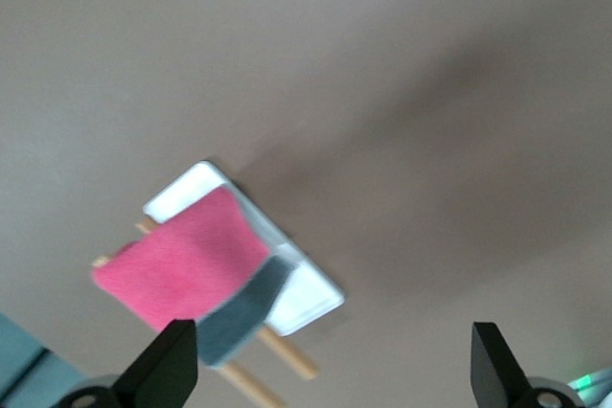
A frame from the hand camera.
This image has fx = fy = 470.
Where would you grab the cloth near 179,264, its left or right side, to pull it out toward the nearest side edge of the image?

left

Looking at this photo's reflection in a mirror, which side of the picture is the cloth near 179,264 on, left or right?

right

